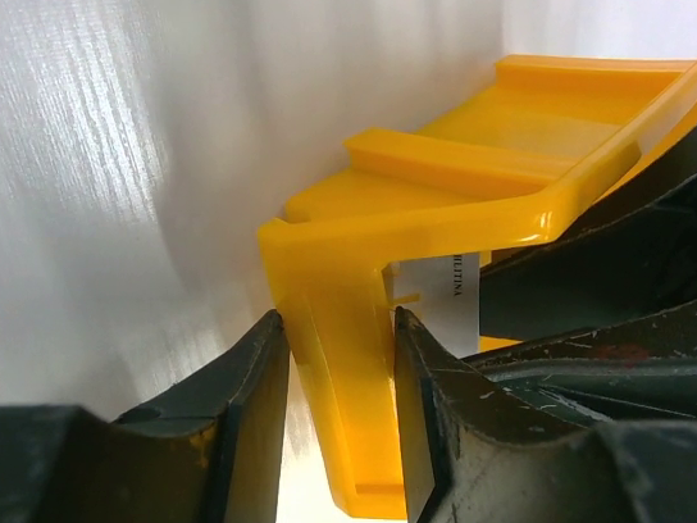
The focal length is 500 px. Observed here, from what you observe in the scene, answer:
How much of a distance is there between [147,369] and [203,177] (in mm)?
56

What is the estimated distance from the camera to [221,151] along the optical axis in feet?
0.450

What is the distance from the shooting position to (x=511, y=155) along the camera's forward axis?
0.131 m

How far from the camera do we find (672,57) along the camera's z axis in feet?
1.280

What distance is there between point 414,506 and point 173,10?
124 mm

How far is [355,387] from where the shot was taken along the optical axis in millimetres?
142

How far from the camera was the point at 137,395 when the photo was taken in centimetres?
14.0

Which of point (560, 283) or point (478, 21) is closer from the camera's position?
point (560, 283)

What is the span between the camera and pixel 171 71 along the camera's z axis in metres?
0.121

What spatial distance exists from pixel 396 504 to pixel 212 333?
0.080 m

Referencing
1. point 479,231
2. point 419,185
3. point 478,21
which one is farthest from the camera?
point 478,21

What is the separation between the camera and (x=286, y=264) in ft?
0.399

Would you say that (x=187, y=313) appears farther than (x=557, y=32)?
No

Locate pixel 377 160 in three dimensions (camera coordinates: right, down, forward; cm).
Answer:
(0.9, -3.1, 15.4)

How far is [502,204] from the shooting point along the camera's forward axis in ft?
0.361

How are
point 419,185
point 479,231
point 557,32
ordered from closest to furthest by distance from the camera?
point 479,231 < point 419,185 < point 557,32

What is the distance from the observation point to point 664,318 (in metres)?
0.110

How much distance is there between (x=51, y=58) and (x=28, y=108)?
1.2 centimetres

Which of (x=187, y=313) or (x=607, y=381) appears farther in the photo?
(x=187, y=313)

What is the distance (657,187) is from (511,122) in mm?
58

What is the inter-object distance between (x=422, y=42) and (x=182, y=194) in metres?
0.107

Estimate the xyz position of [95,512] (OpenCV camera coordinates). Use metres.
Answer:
(-0.021, 0.020, 0.040)

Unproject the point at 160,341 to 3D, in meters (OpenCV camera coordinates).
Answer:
(-0.053, 0.023, 0.140)
